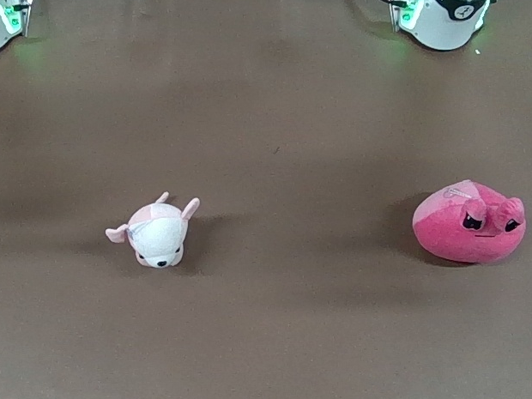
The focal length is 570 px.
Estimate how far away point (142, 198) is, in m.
1.164
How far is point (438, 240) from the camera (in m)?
1.034
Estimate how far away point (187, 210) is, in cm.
98.5
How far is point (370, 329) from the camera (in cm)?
106.2
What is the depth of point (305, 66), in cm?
127.0
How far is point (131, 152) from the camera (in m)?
1.200
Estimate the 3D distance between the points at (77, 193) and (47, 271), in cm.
17.2
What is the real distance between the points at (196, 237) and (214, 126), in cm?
25.5
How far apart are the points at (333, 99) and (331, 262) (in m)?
0.373
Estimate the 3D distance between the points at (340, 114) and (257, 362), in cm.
55.9
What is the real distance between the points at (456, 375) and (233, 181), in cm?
55.8
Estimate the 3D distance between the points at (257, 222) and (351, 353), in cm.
30.8
